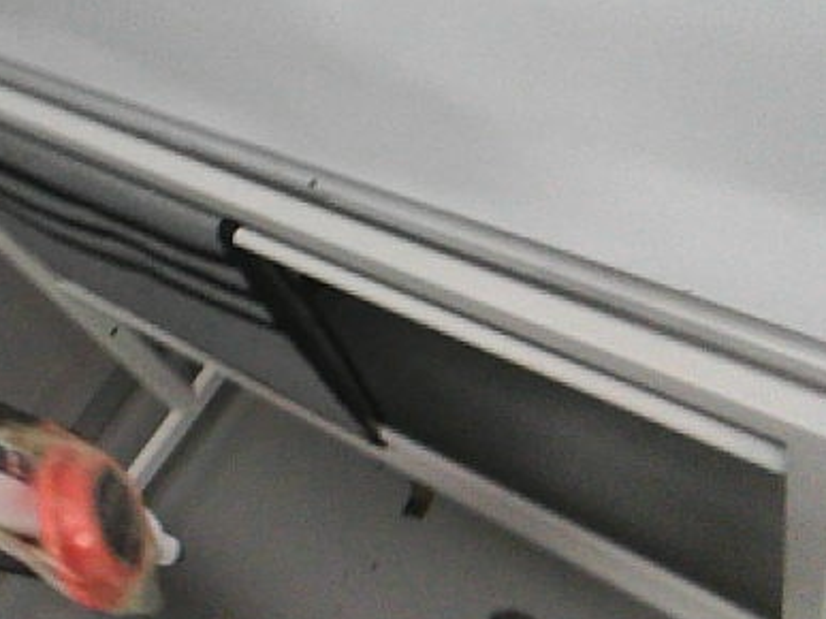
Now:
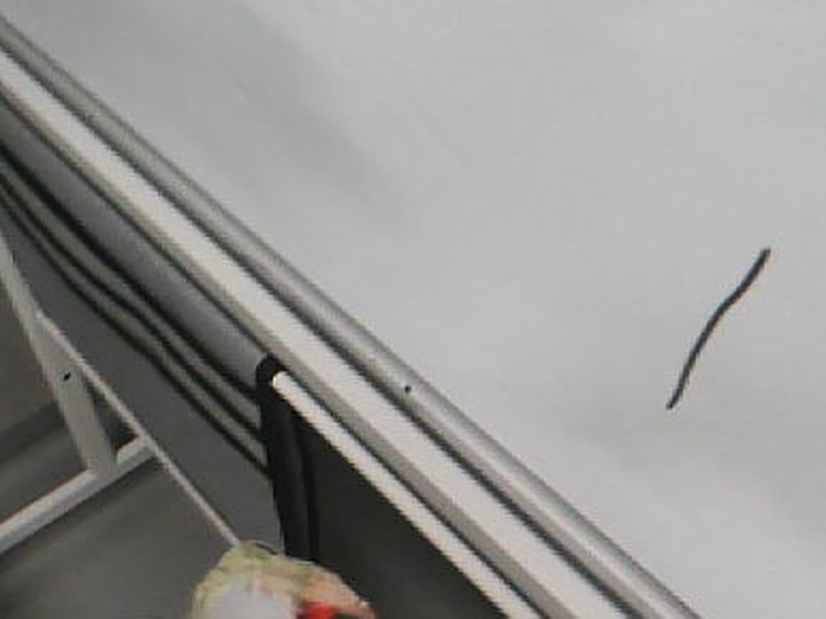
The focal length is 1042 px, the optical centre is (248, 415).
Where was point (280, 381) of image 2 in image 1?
[240, 236]
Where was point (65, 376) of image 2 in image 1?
[112, 333]
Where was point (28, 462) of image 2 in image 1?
[123, 426]
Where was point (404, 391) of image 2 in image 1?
[310, 186]
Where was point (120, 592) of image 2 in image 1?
[246, 508]
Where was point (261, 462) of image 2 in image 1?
[269, 320]
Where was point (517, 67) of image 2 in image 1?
out of view
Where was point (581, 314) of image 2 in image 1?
[374, 37]
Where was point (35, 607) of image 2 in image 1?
[177, 549]
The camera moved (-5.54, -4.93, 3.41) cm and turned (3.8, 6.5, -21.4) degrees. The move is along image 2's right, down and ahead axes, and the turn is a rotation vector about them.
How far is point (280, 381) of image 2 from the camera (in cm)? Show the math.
In image 1: (240, 236)
Lens distortion: small
Without the rotation = (240, 236) rotated by (-3.8, -6.5, 21.4) degrees = (178, 292)
Shift in x = 178 - 280 = -102 px
Pixels from centre = 178 - 248 = -70 px
Depth = (focal length * move right - pixels from centre * move ahead) / shift = (1042 * (-5.54) - (-70) * 3.41) / (-102) = (-5772.68 - (-238.7)) / (-102) = -5533.98 / (-102) = 54.3 cm
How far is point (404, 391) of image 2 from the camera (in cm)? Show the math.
In image 1: (310, 186)
Lens distortion: small
Without the rotation = (310, 186) rotated by (-3.8, -6.5, 21.4) degrees = (260, 273)
Shift in x = 260 - 404 = -144 px
Pixels from centre = 260 - 248 = 12 px
Depth = (focal length * move right - pixels from centre * move ahead) / shift = (1042 * (-5.54) - 12 * 3.41) / (-144) = (-5772.68 - 40.92) / (-144) = -5813.6 / (-144) = 40.4 cm
